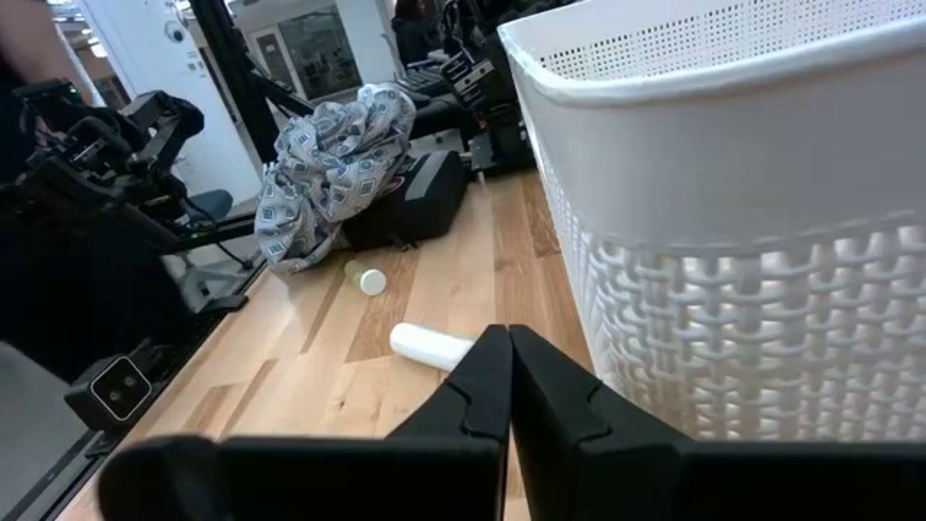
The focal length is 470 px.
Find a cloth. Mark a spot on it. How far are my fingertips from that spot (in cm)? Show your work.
Where the fingertips would meet: pixel (508, 343), depth ~ 10.9 cm
Cloth: pixel (342, 145), depth ~ 55.2 cm
Forward = object depth - fingertip depth = 55.2 - 10.9 = 44.3 cm
Right of the fingertips ~ -15.3 cm
Down from the fingertips ~ -15.8 cm
Distance = sqrt(forward**2 + right**2 + down**2) = sqrt(44.3**2 + (-15.3)**2 + (-15.8)**2) = 49.5 cm
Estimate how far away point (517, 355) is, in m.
0.09
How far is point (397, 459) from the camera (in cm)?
3.4
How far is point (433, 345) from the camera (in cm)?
36.2
